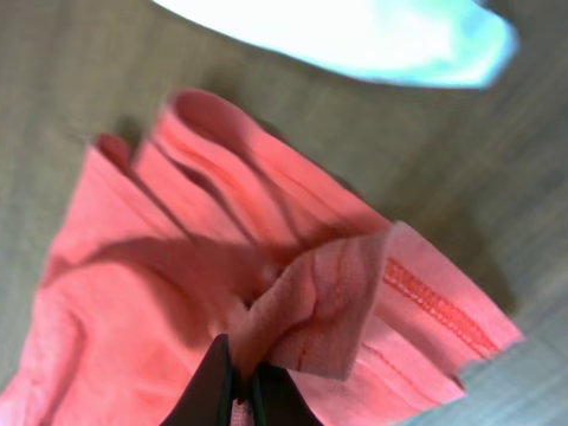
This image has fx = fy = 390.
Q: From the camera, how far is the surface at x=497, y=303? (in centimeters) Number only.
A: 12.4
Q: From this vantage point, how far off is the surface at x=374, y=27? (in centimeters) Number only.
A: 10.6
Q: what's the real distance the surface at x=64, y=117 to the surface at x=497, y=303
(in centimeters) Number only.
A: 20.9
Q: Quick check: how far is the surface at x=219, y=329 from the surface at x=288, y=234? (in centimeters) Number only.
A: 5.1
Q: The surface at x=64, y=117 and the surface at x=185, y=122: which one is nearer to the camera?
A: surface at x=185, y=122
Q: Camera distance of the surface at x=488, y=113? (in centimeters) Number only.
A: 11.5
